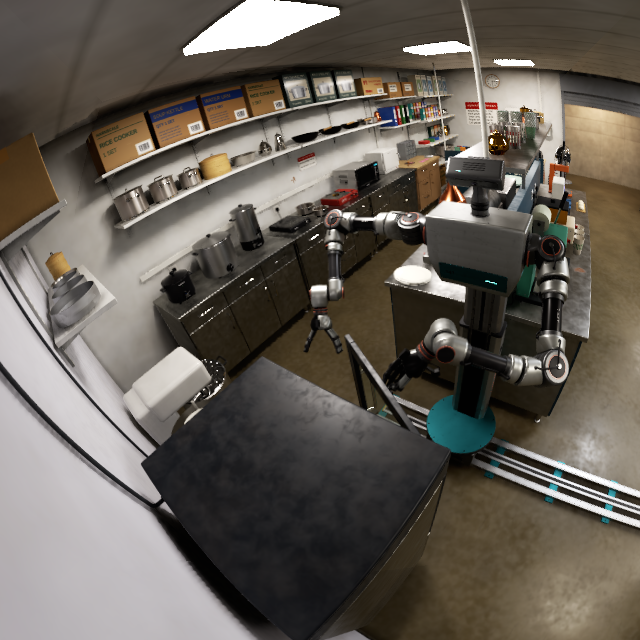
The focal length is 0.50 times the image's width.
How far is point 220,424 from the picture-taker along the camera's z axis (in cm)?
76.8

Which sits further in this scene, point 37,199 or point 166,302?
point 166,302

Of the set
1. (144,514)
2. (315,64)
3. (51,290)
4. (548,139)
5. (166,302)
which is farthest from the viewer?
(548,139)

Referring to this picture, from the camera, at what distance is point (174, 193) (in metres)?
2.231

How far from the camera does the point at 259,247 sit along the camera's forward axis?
2956 mm

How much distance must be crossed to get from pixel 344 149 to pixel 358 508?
169.01 inches

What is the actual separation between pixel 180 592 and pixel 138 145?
249.4cm

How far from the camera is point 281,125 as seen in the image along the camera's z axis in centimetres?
306.7

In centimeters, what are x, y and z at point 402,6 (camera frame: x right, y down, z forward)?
(44.1, -167.8, 110.3)

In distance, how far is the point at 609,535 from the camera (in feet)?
3.358

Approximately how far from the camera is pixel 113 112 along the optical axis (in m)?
1.807

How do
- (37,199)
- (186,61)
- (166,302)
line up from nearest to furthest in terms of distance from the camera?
(37,199) < (186,61) < (166,302)

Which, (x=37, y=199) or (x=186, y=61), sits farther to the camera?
(x=186, y=61)

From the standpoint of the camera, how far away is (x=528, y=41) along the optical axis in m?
1.712

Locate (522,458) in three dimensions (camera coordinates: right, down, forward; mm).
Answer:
(1296, 886, 1652)

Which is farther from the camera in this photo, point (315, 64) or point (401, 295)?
point (315, 64)

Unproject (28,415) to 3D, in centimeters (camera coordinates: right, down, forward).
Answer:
(-50.0, 16.4, 37.6)

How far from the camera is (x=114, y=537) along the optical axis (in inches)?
13.79

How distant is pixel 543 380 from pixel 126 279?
9.295 feet

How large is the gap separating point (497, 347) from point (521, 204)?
4.387 feet

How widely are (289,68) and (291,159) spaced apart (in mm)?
1074

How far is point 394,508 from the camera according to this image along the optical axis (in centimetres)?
51.7

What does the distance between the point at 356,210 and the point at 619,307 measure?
3.147 meters
